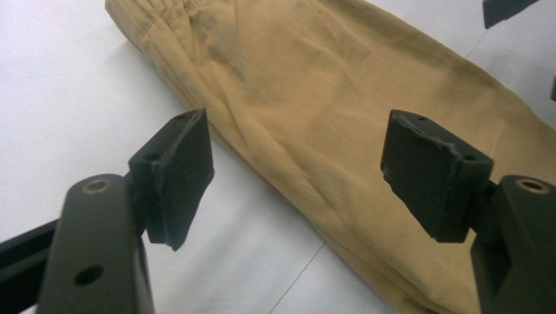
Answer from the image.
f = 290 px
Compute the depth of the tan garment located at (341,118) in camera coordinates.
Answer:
169 mm, roughly.
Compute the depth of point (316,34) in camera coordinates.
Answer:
198 mm, roughly.
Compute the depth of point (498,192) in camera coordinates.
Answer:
68 mm, roughly.
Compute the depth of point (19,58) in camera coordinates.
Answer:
189 mm, roughly.
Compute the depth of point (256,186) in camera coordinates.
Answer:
163 mm, roughly.
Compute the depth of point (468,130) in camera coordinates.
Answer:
189 mm, roughly.
